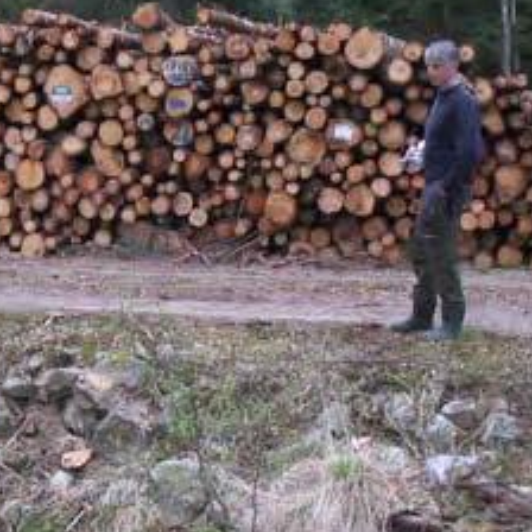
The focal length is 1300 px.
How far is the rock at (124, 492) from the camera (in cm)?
610.2
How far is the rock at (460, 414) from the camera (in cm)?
643.0
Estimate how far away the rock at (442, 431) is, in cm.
627.1
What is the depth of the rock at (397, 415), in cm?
647.9
